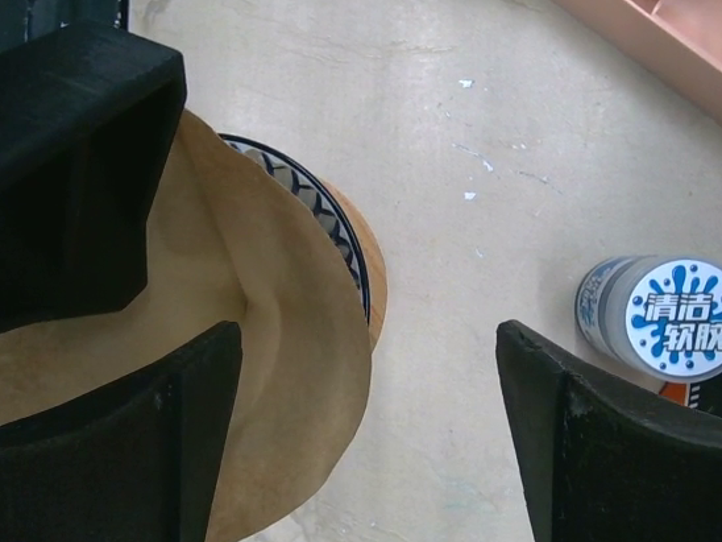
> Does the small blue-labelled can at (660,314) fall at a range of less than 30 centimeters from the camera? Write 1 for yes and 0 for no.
1
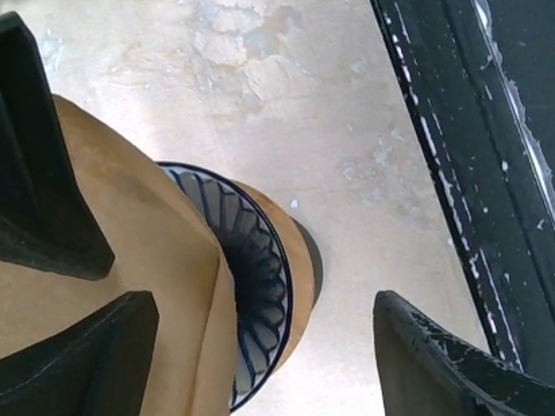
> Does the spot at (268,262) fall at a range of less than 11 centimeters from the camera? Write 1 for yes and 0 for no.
0
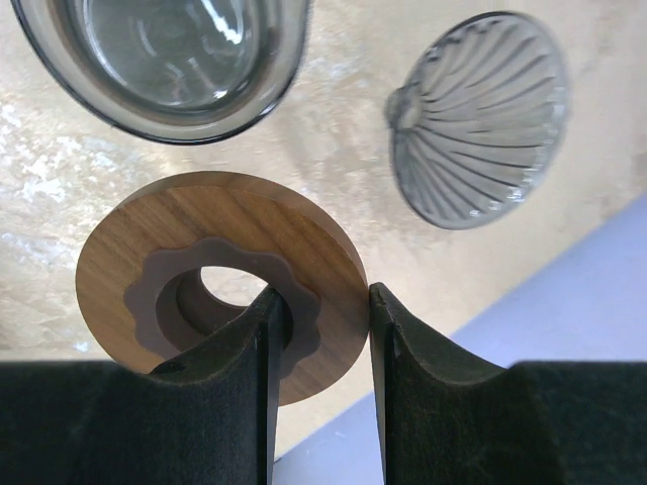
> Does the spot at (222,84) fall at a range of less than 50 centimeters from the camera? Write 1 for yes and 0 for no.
1
